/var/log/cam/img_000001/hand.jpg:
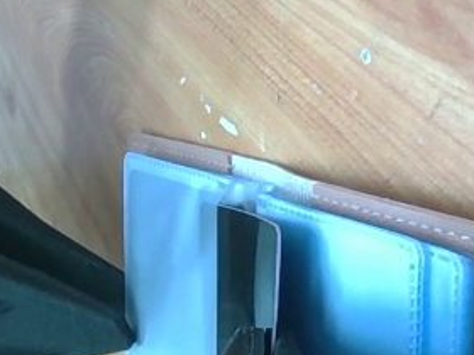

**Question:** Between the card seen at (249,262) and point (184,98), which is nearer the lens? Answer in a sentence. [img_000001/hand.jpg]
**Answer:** Between the card seen at (249,262) and point (184,98), the nearer to the camera turns out to be the card seen at (249,262).

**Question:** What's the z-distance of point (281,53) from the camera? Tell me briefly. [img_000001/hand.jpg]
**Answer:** Point (281,53) appears at a camera distance of 0.166 m.

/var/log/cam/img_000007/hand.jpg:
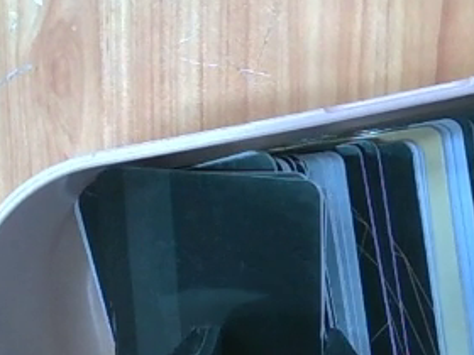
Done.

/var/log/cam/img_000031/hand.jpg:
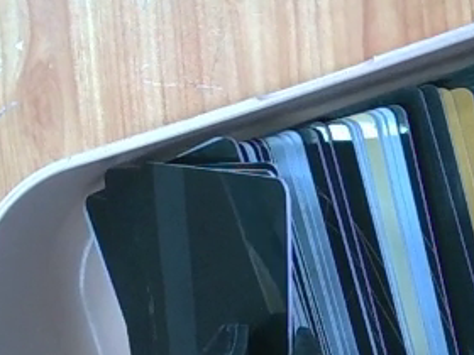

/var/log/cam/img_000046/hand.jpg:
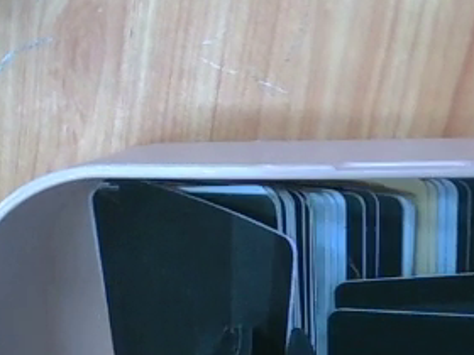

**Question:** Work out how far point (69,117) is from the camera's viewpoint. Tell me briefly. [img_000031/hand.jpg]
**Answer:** The scene depth at point (69,117) is 0.211 m.

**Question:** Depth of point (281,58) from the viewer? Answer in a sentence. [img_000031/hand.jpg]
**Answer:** The estimated depth of point (281,58) from the camera is 0.197 m.

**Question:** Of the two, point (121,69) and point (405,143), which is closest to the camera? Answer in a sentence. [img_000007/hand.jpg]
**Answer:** Weighing point (121,69) against point (405,143) for camera distance, the nearer is point (405,143).

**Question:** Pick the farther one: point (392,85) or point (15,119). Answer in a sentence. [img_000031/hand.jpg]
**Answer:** Of point (392,85) and point (15,119), the one farther from the camera is point (15,119).

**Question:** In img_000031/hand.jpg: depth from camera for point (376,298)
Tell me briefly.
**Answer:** The range from the camera to point (376,298) is 0.167 m.

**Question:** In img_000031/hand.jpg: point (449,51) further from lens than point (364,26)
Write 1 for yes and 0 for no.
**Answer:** 0

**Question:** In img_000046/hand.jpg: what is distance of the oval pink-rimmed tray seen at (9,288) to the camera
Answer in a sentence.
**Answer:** In camera coordinates, the oval pink-rimmed tray seen at (9,288) has a depth of 0.169 m.

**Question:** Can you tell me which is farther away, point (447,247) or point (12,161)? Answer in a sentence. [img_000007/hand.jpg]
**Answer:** Between point (447,247) and point (12,161), the one lying at greater depth is point (12,161).

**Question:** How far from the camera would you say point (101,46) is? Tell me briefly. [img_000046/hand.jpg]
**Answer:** The camera sees point (101,46) at a depth of 0.185 m.

